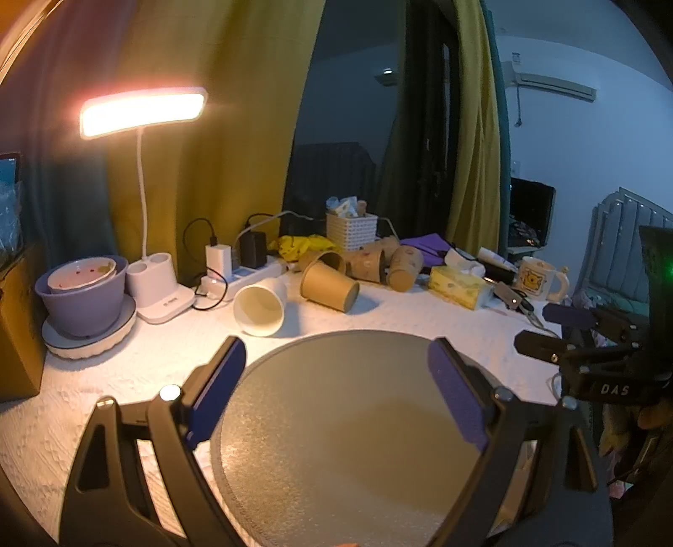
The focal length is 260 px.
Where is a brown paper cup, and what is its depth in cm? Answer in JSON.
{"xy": [323, 285], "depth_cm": 39.7}
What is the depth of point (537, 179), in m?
1.471
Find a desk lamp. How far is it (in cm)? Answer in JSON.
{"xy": [155, 289], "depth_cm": 33.3}
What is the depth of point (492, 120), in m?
0.932
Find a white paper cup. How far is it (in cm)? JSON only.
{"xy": [260, 302], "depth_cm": 33.4}
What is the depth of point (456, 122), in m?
0.959
